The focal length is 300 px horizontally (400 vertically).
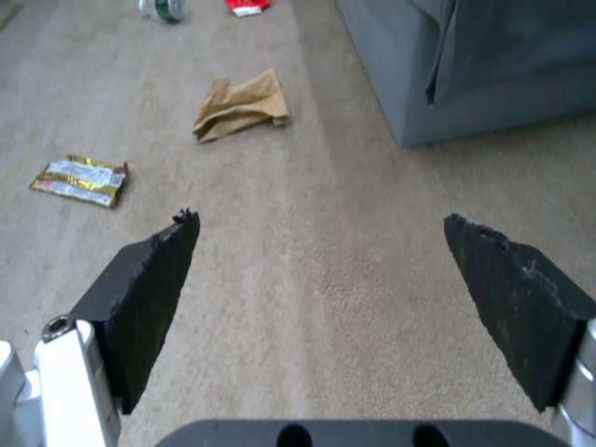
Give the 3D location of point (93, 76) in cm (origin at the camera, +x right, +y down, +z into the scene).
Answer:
(-53.5, -29.1, 77.8)

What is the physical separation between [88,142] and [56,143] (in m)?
0.077

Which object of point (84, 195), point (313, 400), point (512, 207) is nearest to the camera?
point (313, 400)

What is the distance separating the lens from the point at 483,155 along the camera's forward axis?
496 millimetres

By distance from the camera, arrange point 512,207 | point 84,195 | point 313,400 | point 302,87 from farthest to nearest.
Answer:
point 302,87
point 84,195
point 512,207
point 313,400

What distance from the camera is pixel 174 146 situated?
0.589 meters

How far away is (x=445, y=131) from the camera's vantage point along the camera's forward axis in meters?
0.505

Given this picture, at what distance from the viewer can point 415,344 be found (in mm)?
354

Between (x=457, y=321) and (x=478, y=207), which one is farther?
(x=478, y=207)

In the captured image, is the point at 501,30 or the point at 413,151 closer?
the point at 501,30

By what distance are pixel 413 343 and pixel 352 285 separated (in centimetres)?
9.0

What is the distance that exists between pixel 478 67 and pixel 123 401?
0.434m

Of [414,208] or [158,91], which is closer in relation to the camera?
[414,208]

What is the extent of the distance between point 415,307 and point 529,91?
0.328 meters

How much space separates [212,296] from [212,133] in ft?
0.885

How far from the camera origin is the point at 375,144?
53.4 cm

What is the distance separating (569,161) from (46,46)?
1.303m

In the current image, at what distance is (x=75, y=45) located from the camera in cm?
88.9

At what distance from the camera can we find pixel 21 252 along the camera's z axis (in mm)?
488

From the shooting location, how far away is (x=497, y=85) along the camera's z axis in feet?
1.479

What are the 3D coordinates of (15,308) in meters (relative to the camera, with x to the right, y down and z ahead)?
(-0.410, 0.090, 0.435)

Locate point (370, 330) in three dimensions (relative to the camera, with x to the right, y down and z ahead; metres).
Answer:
(0.087, 0.096, 0.367)

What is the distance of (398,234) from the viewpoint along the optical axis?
43.4 centimetres
